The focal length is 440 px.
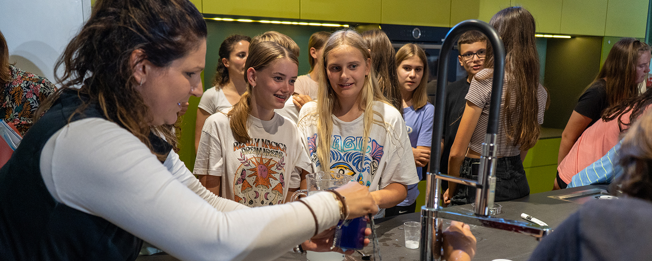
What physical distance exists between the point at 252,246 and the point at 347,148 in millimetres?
915

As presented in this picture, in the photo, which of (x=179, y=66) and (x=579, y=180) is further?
(x=579, y=180)

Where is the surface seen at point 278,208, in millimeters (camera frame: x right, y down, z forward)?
(-74, 122, 686)

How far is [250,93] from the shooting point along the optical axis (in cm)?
159

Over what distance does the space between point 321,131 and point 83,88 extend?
92cm

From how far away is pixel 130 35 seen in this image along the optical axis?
71 centimetres

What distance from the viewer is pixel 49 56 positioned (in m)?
2.34

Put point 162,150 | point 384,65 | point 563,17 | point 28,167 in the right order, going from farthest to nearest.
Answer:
point 563,17 → point 384,65 → point 162,150 → point 28,167

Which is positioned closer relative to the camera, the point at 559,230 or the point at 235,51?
the point at 559,230

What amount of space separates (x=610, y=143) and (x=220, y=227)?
181 cm

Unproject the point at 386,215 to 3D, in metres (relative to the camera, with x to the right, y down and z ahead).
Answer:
(0.28, 0.40, 2.03)

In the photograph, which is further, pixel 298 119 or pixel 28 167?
pixel 298 119

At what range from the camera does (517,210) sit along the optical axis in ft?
4.71

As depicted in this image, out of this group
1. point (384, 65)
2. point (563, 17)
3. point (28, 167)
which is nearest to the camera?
point (28, 167)

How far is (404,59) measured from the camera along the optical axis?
2547mm

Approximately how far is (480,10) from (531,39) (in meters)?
1.95

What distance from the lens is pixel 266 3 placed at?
2.77 metres

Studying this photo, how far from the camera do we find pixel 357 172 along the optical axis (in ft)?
5.00

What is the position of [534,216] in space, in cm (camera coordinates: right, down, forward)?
(66, 27, 138)

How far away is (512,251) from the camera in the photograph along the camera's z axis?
1.10 metres

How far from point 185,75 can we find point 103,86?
130 mm

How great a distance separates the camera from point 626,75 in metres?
2.46

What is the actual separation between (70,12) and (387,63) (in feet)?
5.63
